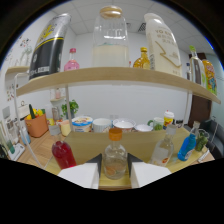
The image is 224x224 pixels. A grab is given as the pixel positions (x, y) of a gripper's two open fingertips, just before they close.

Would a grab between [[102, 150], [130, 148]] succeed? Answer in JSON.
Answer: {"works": true}

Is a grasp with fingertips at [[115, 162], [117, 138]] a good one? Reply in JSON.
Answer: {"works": true}

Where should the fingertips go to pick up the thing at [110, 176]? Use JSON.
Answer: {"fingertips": [[103, 148], [127, 151]]}

